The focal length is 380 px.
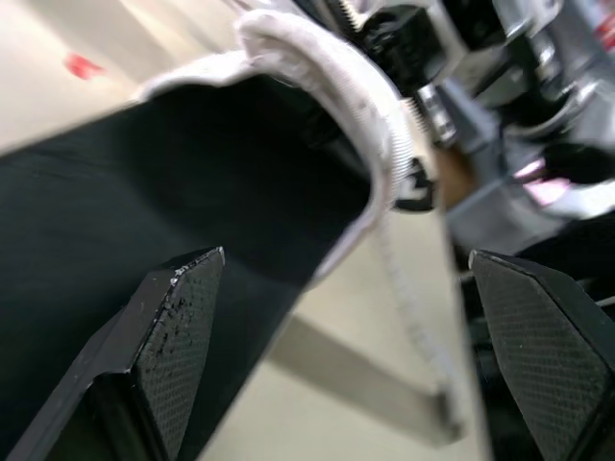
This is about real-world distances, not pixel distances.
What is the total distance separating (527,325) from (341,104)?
0.079 meters

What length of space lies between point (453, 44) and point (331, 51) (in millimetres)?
116

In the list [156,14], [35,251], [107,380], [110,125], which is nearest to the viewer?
[107,380]

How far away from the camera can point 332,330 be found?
0.485 ft

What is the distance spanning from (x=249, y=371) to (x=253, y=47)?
9.7 cm

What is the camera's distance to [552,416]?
67mm

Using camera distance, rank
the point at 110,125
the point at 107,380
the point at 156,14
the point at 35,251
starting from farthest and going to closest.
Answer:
the point at 156,14 > the point at 110,125 > the point at 35,251 > the point at 107,380

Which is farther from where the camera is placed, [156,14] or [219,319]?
[156,14]

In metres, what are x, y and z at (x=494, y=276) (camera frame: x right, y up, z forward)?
(0.045, -0.011, 0.092)

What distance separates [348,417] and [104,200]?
10.6 centimetres

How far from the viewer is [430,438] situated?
0.162m

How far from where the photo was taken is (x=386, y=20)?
202mm

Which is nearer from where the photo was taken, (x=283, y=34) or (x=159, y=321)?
(x=159, y=321)

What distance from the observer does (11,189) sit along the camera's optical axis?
3.19 inches

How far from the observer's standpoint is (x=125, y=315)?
63 millimetres

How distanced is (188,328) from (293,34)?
8.8 cm

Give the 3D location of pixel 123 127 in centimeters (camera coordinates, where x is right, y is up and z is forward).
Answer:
(-5.5, 3.0, 11.1)

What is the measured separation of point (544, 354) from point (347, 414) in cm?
8.2

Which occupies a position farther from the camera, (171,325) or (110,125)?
(110,125)

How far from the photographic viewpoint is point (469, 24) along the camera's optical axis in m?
0.182

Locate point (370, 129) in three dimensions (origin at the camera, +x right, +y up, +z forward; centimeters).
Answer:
(1.8, 3.1, 11.4)

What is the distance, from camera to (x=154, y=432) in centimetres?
6.1

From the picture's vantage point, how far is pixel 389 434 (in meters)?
0.145
